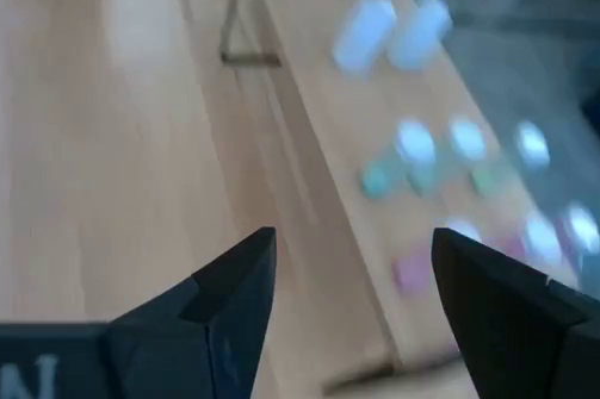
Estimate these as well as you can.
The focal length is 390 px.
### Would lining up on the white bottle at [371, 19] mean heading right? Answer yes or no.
Yes

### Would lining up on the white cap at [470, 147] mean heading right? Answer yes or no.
Yes

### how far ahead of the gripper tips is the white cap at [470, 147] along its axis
Still 161 millimetres.

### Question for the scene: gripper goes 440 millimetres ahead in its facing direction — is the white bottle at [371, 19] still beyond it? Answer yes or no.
No

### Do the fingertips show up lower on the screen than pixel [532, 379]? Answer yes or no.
No.

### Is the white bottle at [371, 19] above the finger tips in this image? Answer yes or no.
Yes.

